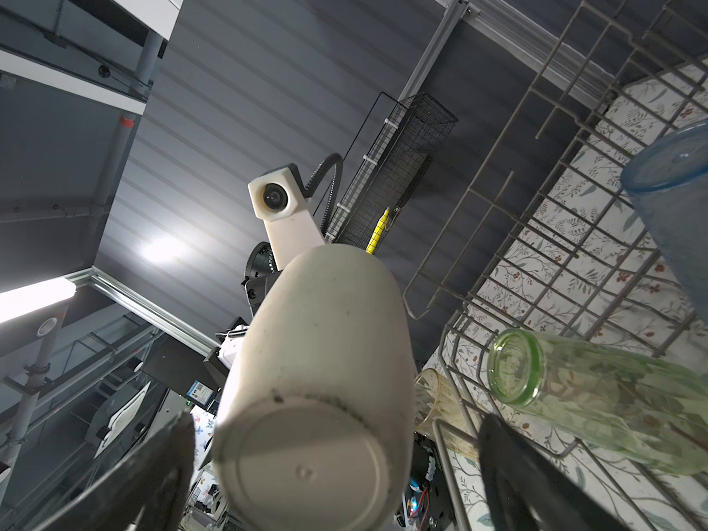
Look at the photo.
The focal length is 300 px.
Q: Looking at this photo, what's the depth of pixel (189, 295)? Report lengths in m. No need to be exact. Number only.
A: 0.83
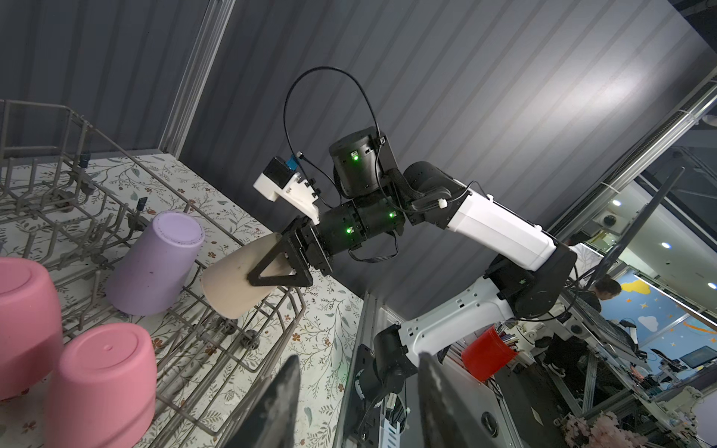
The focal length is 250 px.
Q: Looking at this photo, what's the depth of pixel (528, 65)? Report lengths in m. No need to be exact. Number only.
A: 0.57
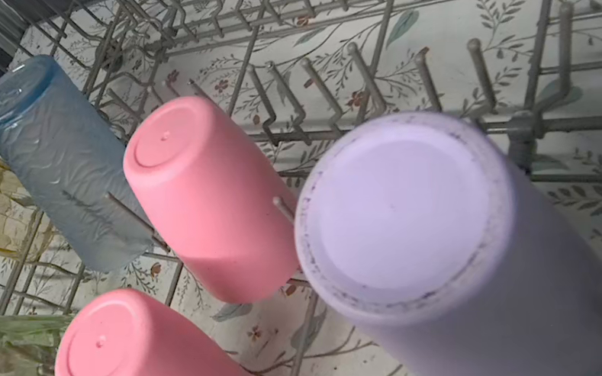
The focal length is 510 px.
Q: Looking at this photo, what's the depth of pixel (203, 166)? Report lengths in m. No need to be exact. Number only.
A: 0.25
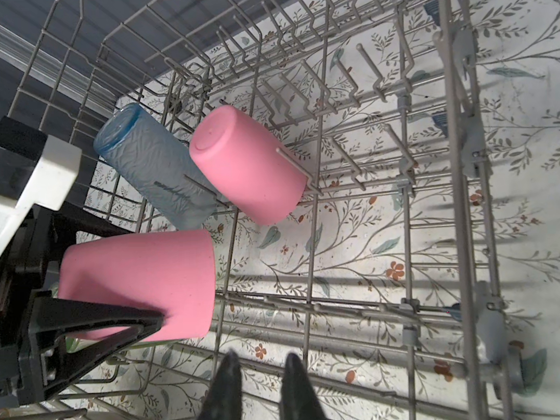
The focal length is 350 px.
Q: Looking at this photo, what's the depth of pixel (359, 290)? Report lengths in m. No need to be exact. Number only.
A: 0.34
